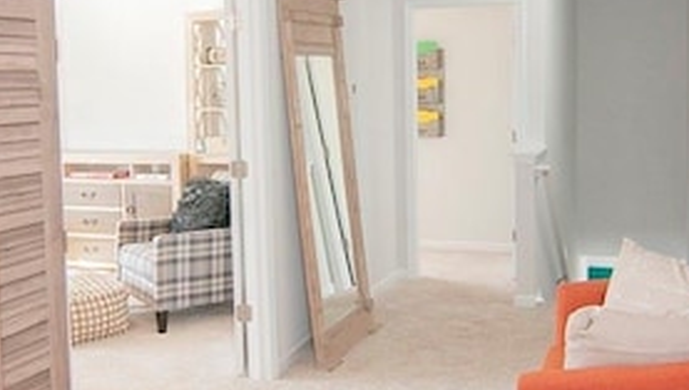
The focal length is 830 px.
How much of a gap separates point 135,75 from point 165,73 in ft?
0.99

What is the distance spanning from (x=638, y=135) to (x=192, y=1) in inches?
180

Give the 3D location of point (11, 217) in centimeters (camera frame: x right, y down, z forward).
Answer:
(-89, 5, 227)

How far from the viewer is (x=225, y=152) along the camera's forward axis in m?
6.78

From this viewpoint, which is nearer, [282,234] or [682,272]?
[682,272]

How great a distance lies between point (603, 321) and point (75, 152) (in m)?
5.78

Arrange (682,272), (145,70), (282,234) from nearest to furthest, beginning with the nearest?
(682,272) < (282,234) < (145,70)

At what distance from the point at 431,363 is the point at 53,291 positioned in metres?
2.61

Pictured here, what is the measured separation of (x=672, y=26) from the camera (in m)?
7.99

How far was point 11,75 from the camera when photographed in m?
2.25

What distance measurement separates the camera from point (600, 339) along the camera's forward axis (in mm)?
2577

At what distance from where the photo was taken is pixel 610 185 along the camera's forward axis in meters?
8.46

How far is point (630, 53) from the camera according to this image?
818cm

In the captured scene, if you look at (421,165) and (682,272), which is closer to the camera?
(682,272)

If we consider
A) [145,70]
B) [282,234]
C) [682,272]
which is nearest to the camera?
[682,272]

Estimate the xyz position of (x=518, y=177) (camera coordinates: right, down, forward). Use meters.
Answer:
(1.19, -0.13, 5.64)

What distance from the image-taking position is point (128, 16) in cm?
717

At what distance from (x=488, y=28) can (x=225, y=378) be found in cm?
449

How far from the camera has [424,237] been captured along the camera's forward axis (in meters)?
8.10

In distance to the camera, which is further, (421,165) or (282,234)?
(421,165)

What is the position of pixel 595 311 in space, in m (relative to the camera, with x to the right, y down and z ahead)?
(0.84, 0.39, 2.78)

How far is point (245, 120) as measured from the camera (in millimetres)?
4265

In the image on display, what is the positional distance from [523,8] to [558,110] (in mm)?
1119
